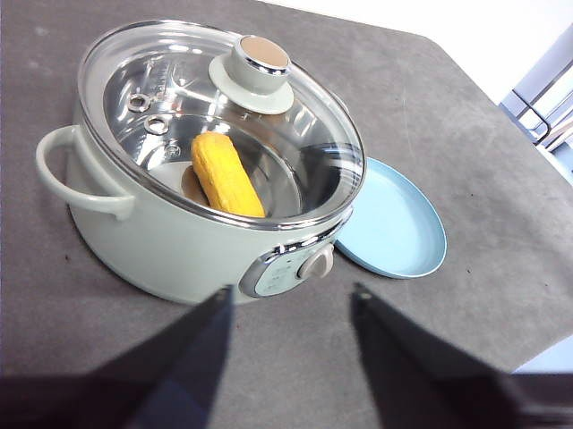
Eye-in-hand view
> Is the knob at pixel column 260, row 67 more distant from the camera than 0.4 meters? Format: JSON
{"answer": false}
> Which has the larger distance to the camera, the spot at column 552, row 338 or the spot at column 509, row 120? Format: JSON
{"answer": "spot at column 509, row 120"}
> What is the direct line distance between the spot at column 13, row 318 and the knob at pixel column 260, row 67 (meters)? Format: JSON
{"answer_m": 0.259}
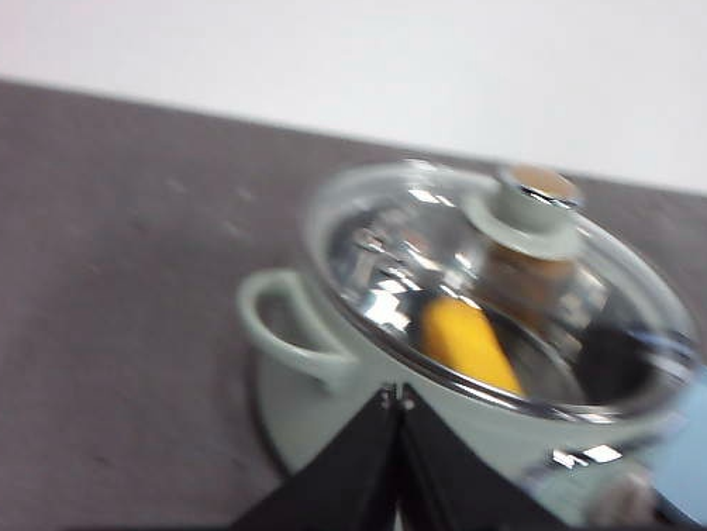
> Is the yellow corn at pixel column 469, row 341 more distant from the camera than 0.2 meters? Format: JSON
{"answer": true}
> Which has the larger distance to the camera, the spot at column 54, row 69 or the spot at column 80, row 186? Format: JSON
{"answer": "spot at column 54, row 69"}
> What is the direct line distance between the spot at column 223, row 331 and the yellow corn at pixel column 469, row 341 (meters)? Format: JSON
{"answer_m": 0.183}
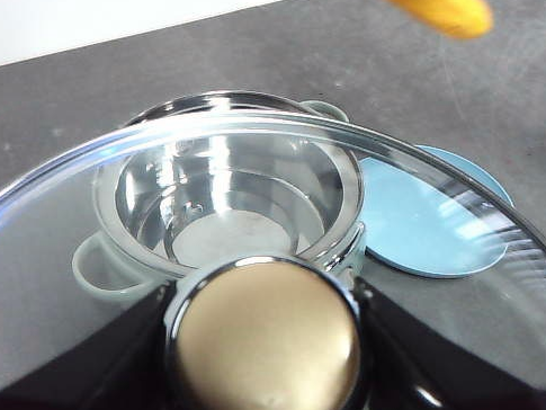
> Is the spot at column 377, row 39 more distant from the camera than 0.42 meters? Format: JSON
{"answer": true}
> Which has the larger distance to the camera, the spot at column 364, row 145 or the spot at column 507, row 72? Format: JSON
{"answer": "spot at column 507, row 72"}
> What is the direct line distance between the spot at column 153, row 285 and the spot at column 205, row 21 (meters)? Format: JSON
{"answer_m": 0.660}
